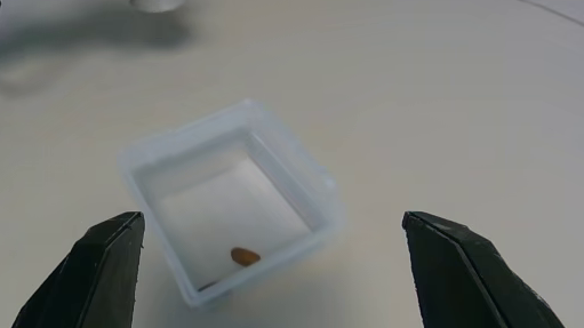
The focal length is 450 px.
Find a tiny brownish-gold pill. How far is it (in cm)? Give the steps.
Pixel: (242, 256)
Edge pixels: (230, 251), (256, 262)
Size in the image = √((256 − 230)² + (262 − 251)²) = 28 px
Physical size ≈ 1.7 cm
Distance from the camera = focal length × physical size ÷ size in the image = 450 × 1.7 ÷ 28 = 27.3 cm
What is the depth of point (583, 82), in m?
0.368
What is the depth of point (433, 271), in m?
0.106
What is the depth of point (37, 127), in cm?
37.6
